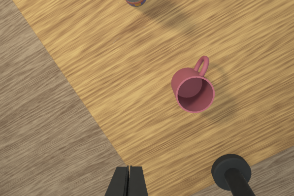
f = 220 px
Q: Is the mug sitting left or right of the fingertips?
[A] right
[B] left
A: A
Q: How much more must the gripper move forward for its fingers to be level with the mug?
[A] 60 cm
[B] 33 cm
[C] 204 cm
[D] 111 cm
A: B
